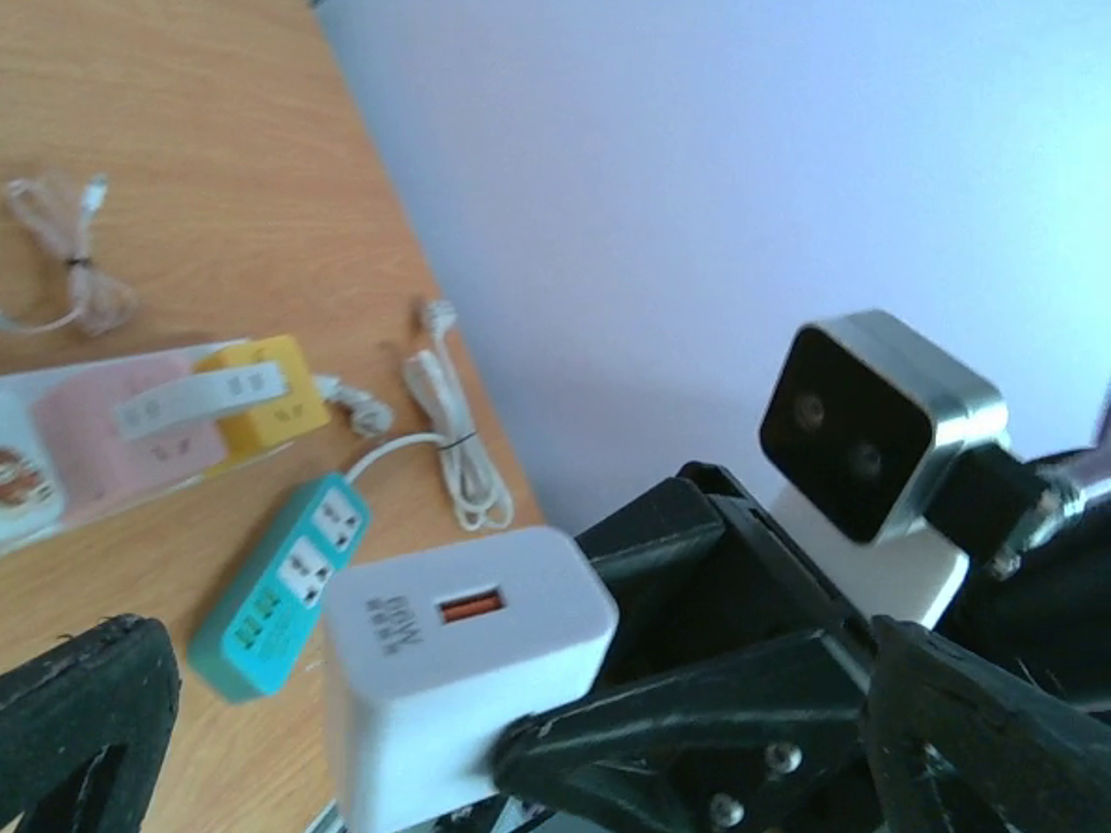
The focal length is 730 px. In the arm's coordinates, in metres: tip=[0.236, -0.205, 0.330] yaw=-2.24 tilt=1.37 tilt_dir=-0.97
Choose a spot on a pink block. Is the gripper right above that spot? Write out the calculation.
Pink block: at (107, 470)
Where the gripper would land: left of the image
Error right in the image ≈ 0.027 m
Error up in the image ≈ 0.151 m
Image right, in the arm's axes = (cos(yaw), sin(yaw)) = (cos(-2.24), sin(-2.24)) = (-0.620, -0.784)
Image up, in the arm's axes = (-sin(yaw), cos(yaw)) = (0.784, -0.620)
Move = error right × image right + error up × image up = 0.027 × (-0.620, -0.784) + 0.151 × (0.784, -0.620) = (0.102, -0.115) m
Target = tip + move = (0.236, -0.205) + (0.102, -0.115) = (0.338, -0.320) m
Distance to move = √(0.102² + (-0.115)²) = 0.154 m
Lined up (within 0.02 m)? 0.154 ≥ 0.02, so no
